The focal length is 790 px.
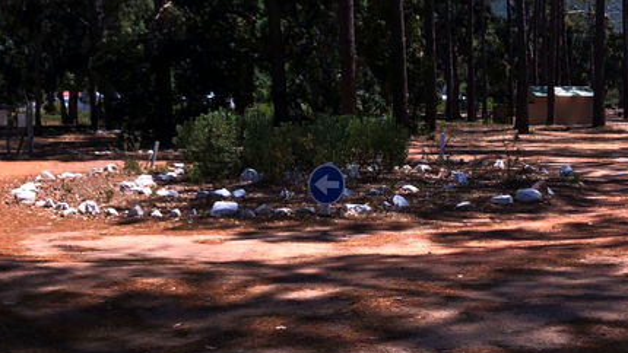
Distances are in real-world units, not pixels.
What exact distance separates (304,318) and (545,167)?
1455 cm

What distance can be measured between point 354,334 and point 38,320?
2.15 metres

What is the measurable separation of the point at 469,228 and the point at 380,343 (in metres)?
7.28

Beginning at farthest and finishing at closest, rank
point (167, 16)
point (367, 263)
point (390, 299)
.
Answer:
point (167, 16), point (367, 263), point (390, 299)

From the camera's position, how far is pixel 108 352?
182 inches

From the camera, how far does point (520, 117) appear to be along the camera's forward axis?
3481 centimetres

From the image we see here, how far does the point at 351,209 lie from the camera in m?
12.9

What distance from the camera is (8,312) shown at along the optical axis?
18.1 ft

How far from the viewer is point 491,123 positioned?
48318mm

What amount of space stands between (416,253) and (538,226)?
306cm

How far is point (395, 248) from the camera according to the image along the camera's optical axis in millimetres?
9661

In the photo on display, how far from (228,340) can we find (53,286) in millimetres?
2251

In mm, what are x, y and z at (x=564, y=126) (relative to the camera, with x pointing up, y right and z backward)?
(2906, 14451, -44918)

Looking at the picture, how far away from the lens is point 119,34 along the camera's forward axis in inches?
1111

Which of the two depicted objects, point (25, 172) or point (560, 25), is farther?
point (560, 25)

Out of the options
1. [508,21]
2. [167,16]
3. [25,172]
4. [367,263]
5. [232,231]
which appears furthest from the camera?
[508,21]

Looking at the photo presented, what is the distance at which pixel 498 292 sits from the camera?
595cm

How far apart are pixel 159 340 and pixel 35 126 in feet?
128

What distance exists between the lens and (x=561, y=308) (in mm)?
5293

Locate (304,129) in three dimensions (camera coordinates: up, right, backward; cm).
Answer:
(102, -20, -1699)

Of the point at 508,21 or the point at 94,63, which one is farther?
the point at 508,21

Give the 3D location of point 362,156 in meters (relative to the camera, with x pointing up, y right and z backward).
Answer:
(0.41, 1.03, -16.45)
